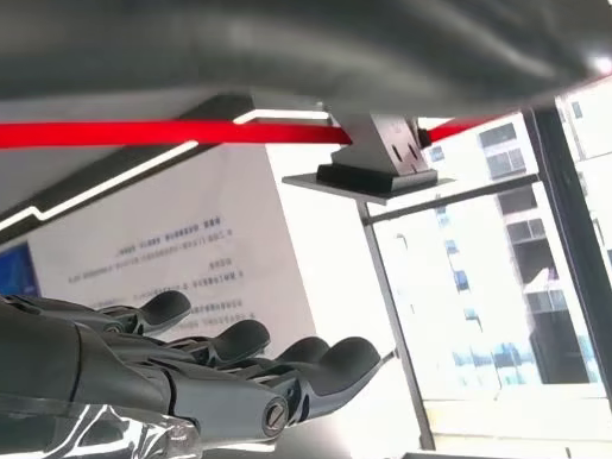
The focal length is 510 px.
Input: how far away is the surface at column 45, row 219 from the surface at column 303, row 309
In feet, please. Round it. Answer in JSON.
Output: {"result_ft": 10}
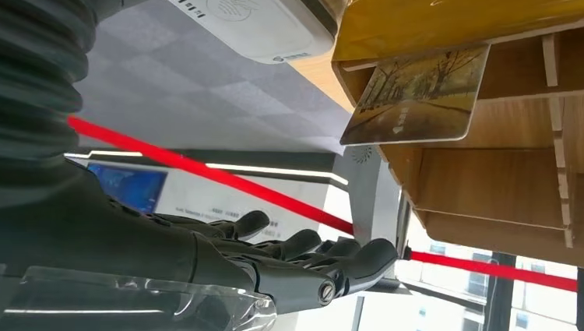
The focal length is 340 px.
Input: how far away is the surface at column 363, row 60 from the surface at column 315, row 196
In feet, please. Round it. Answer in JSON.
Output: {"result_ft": 11}
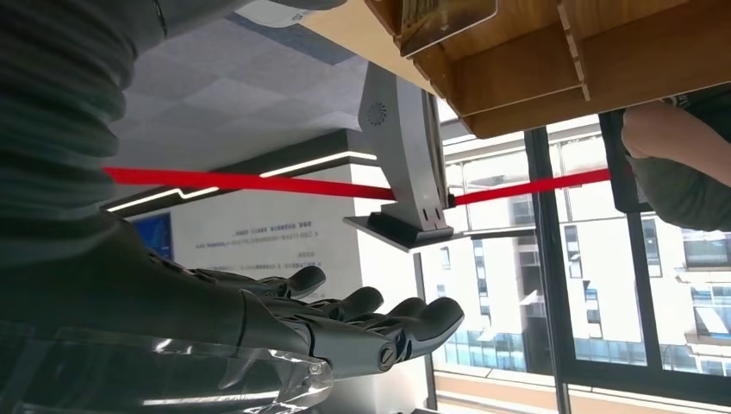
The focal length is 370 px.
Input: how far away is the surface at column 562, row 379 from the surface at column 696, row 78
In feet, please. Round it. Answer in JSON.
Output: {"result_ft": 13}
